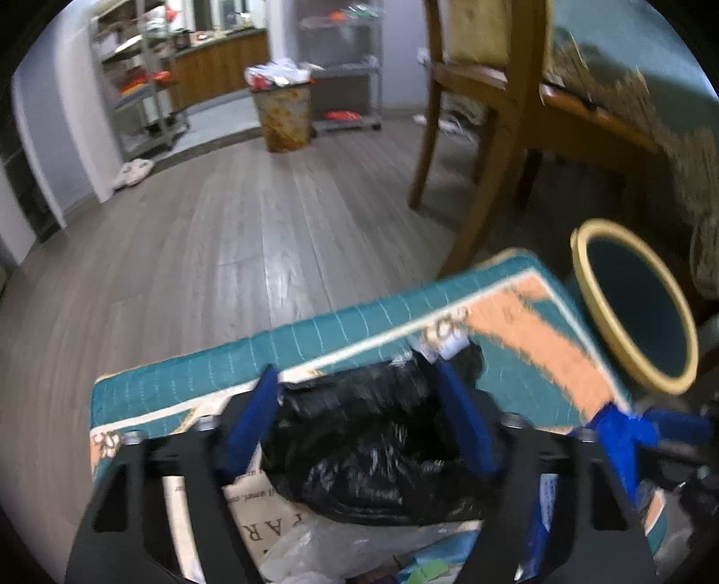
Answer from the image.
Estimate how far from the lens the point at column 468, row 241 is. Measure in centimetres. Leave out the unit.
42.8
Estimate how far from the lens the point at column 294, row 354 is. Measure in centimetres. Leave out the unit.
20.6
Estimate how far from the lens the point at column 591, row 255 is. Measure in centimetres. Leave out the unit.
27.0
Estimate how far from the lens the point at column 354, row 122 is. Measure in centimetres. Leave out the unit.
108.5
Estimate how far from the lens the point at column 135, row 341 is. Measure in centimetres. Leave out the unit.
46.7
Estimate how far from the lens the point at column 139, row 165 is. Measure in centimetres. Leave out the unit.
99.6
